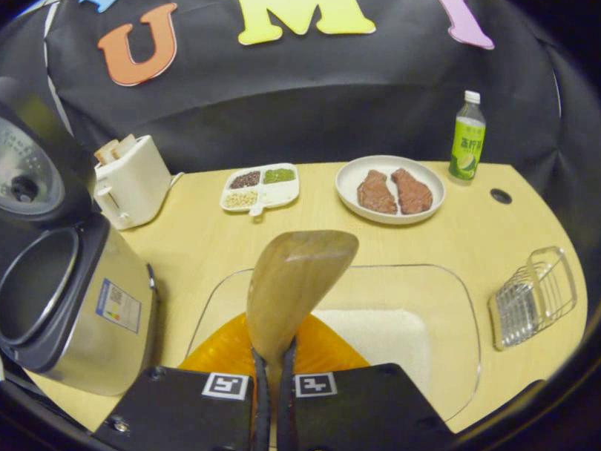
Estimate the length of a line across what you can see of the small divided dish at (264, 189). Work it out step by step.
Physical span ≈ 16.3 cm
Edge pixels: (221, 197), (299, 184)
Apparent span = √((299 − 221)² + (197 − 184)²) = 79 px
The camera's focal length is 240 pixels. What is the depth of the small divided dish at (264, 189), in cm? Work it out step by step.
Distance from the camera = focal length × physical span / apparent span = 240 × 16.3 / 79 = 49.5 cm
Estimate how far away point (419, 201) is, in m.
0.345
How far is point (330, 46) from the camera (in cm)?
42.6
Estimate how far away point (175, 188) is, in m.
0.589
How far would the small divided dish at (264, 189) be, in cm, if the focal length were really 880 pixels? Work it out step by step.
Distance from the camera = focal length × physical span / apparent span = 880 × 16.3 / 79 = 181.6 cm
